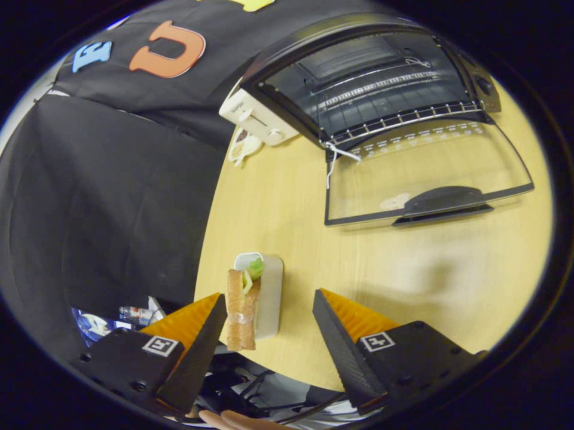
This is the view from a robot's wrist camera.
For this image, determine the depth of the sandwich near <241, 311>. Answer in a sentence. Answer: From the viewpoint of this photo, the sandwich near <241, 311> is 158 millimetres away.
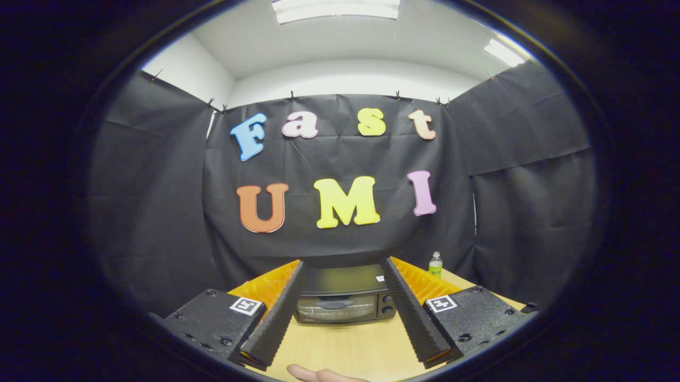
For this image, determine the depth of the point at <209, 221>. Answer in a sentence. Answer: From the viewpoint of this photo, the point at <209, 221> is 816 millimetres away.
